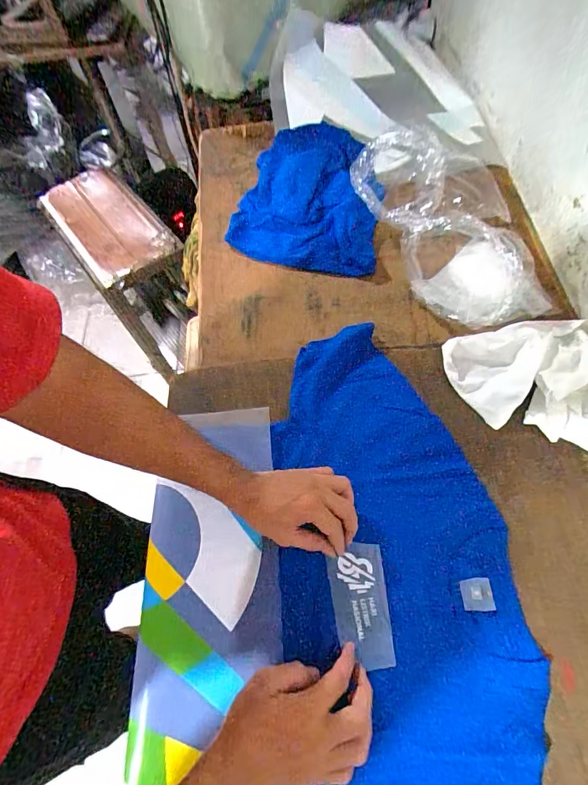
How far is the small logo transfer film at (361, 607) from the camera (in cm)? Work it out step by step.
Edges: (351, 543), (369, 672)
Real span: about 14.7 cm
Span in the image = sqrt((369 - 351)^2 + (672 - 543)^2) = 130 px
Focal length: about 390 px
Depth = focal length * real span / span in the image = 390 * 14.7 / 130 = 44.1 cm
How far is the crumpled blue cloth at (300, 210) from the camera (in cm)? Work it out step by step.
Edges: (324, 122), (324, 274)
Real span: about 27.4 cm
Span in the image = 274 - 122 = 152 px
Depth = focal length * real span / span in the image = 390 * 27.4 / 152 = 70.3 cm
